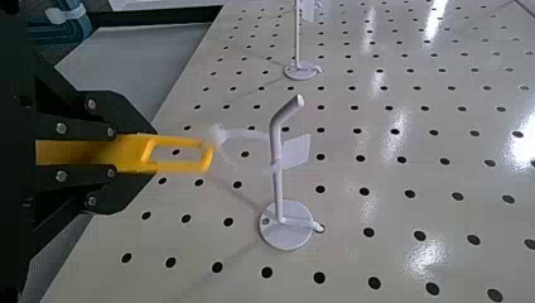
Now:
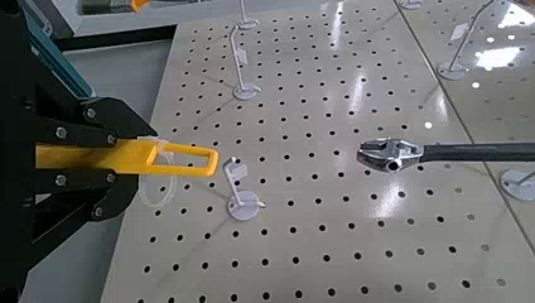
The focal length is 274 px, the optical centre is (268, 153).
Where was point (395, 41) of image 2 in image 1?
[515, 30]
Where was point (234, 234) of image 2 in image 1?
[263, 272]
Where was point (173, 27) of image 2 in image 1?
[218, 7]
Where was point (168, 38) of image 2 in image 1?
[210, 21]
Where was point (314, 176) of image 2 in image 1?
[409, 193]
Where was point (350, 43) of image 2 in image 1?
[446, 29]
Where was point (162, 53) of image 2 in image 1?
[199, 34]
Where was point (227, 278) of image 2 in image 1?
out of view
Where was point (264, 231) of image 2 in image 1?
[318, 276]
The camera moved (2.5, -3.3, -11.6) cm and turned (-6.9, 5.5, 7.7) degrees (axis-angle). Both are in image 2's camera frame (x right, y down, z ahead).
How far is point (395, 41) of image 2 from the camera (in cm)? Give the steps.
In image 1: (515, 30)
Lens distortion: small
Without the rotation = (515, 30) rotated by (6.9, -5.5, -7.7) degrees = (466, -32)
Parallax in y = -32 - 41 = -73 px
Pixels from centre = -32 - 153 = -185 px
Depth = (focal length × move down - pixels from centre × move ahead) / parallax = (274 × (-3.3) - (-185) × (-11.6)) / (-73) = (-904.2 - 2146) / (-73) = -3050.2 / (-73) = 41.8 cm
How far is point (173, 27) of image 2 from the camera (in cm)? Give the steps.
In image 1: (218, 7)
Lens distortion: small
Without the rotation = (218, 7) rotated by (6.9, -5.5, -7.7) degrees = (162, -32)
Parallax in y = -32 - 27 = -59 px
Pixels from centre = -32 - 153 = -185 px
Depth = (focal length × move down - pixels from centre × move ahead) / parallax = (274 × (-3.3) - (-185) × (-11.6)) / (-59) = (-904.2 - 2146) / (-59) = -3050.2 / (-59) = 51.7 cm
